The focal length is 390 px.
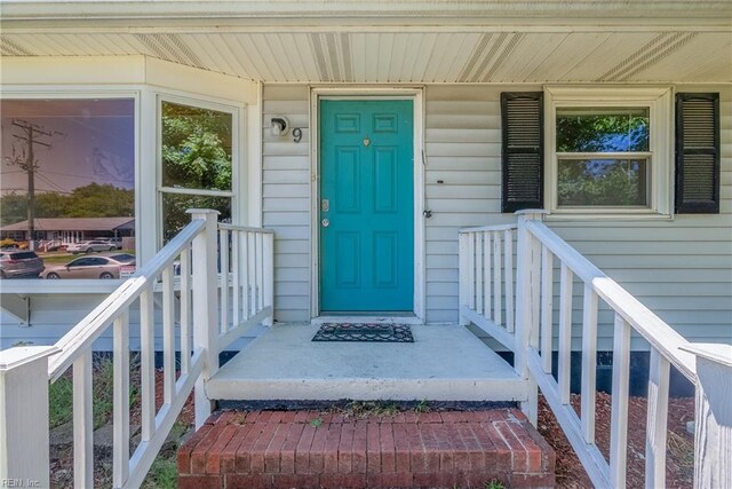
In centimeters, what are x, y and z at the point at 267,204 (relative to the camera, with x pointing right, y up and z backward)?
(-84, 34, -337)

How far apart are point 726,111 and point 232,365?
4355mm

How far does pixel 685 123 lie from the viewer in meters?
3.27

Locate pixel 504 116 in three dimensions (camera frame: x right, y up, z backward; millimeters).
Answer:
(1158, 1068, -3287)

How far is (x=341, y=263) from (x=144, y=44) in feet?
7.09

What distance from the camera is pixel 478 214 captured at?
3.38 m

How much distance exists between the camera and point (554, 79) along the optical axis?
323 centimetres

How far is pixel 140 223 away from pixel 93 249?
47 cm

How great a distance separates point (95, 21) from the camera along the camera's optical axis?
2.41 m

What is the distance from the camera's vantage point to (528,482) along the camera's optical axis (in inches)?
66.8

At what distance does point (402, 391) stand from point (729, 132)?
360 cm

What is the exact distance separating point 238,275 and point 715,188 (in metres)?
3.85

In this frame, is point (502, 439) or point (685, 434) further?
point (685, 434)

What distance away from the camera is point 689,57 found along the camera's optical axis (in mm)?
2842

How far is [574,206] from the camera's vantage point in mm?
3389

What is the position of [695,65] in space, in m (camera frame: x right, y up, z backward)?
(2.49, 1.35, -2.98)

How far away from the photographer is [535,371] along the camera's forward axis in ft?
6.45

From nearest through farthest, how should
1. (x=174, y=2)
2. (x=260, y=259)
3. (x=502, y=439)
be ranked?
1. (x=502, y=439)
2. (x=174, y=2)
3. (x=260, y=259)

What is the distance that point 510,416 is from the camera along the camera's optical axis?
6.54 feet

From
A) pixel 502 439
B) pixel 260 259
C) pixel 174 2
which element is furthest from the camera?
pixel 260 259

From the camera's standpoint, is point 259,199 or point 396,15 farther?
point 259,199

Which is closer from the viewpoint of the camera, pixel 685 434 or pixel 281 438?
pixel 281 438

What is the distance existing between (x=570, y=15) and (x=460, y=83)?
1049 mm
